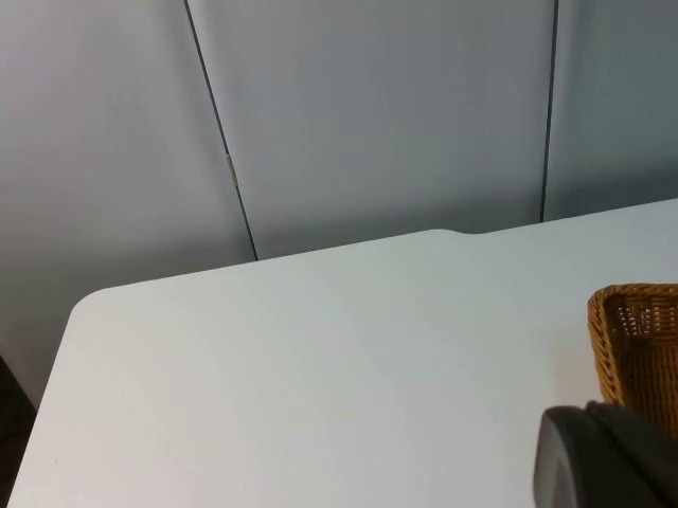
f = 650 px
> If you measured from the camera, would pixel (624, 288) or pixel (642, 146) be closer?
pixel (624, 288)
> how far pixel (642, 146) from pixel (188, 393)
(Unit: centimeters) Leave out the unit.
66.3
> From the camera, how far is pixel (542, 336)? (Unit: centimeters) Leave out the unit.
67.2
